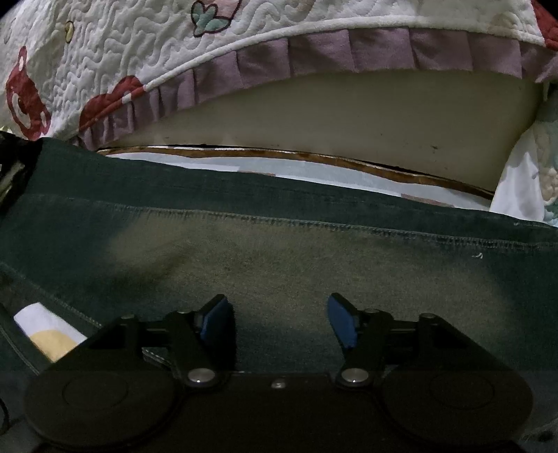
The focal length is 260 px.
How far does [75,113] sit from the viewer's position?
0.304 meters

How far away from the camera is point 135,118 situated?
30.0 centimetres

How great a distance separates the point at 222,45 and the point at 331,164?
18.2 centimetres

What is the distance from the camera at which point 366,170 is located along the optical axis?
11.20 inches

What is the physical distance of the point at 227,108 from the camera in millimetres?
273

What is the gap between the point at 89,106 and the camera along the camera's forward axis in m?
0.292

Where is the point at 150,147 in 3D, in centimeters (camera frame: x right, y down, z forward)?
(-17.9, -13.4, 33.4)

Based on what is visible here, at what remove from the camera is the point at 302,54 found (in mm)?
203

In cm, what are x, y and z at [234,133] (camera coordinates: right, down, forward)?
(-4.9, -12.9, 29.9)

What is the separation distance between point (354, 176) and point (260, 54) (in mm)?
160

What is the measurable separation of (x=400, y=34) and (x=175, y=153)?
0.301 m

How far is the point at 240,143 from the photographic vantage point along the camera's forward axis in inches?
12.11

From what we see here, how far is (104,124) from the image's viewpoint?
314 millimetres

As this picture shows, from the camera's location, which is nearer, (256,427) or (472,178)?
(256,427)

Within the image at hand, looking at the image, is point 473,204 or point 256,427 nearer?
point 256,427

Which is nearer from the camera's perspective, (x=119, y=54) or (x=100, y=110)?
(x=119, y=54)

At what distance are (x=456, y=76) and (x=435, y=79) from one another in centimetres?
2.4
